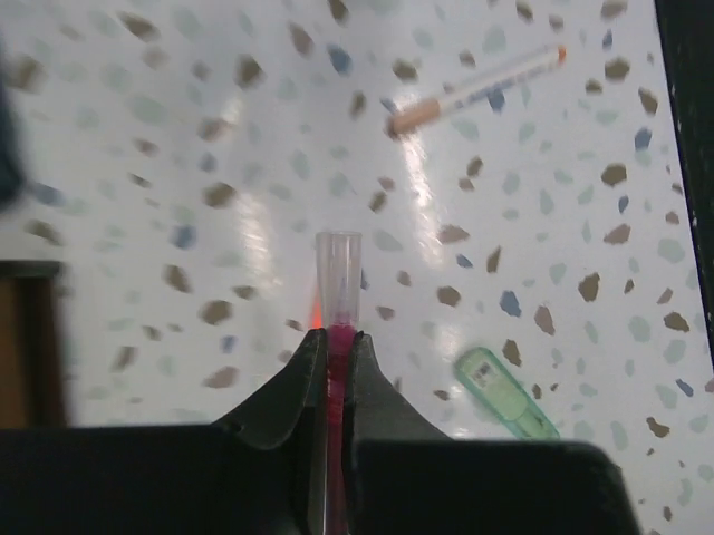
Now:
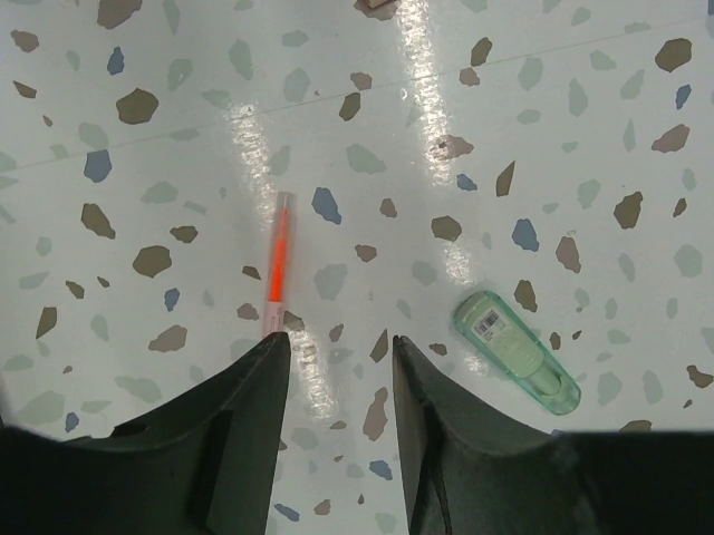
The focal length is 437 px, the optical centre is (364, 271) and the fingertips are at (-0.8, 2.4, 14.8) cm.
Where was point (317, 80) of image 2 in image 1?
[354, 183]
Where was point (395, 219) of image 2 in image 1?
[409, 287]
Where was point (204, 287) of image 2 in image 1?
[257, 335]
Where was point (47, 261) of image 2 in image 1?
[133, 309]
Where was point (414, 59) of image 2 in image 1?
[425, 170]
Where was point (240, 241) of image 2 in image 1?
[287, 300]
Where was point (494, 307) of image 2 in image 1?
[487, 360]
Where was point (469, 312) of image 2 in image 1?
[466, 364]
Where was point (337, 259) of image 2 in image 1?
[364, 317]
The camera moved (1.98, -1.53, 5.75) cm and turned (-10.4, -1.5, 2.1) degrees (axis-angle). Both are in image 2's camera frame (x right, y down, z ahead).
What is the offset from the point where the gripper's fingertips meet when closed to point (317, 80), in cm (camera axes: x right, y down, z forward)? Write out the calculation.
Match in image 1: (354, 183)
Lens distortion: small
Without the rotation = (354, 183) rotated by (10.4, 1.5, -2.1) degrees = (360, 97)
Parallax in x = 360 - 317 = 43 px
Pixels from centre = 360 - 364 = -4 px
Depth = (focal length * move right - pixels from centre * move ahead) / parallax = (437 * 1.98 - (-4) * 5.75) / 43 = (865.26 - (-23)) / 43 = 888.26 / 43 = 20.7 cm
Right of the camera = (x - centre x) * depth / focal length = (317 - 364) * 20.7 / 437 = -2.2 cm
Down from the camera = (y - centre y) * depth / focal length = (80 - 271) * 20.7 / 437 = -9.0 cm
Offset = (right, down, depth) - fingertips = (-2.2, -9.0, 20.7) - (-0.8, 2.4, 14.8) = (-1.4, -11.4, 5.9) cm
If I closed now, would that point be between the fingertips? no
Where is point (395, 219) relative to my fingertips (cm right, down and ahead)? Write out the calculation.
Match in image 1: (409, 287)
Lens distortion: small
Without the rotation = (409, 287) rotated by (10.4, 1.5, -2.1) degrees = (420, 205)
Parallax in x = 420 - 395 = 25 px
Pixels from centre = 420 - 364 = 56 px
Depth = (focal length * move right - pixels from centre * move ahead) / parallax = (437 * 1.98 - 56 * 5.75) / 25 = (865.26 - 322) / 25 = 543.26 / 25 = 21.7 cm
Right of the camera = (x - centre x) * depth / focal length = (395 - 364) * 21.7 / 437 = 1.5 cm
Down from the camera = (y - centre y) * depth / focal length = (219 - 271) * 21.7 / 437 = -2.6 cm
Offset = (right, down, depth) - fingertips = (1.5, -2.6, 21.7) - (-0.8, 2.4, 14.8) = (2.3, -5.0, 6.9) cm
If I closed now, would that point be between the fingertips? no
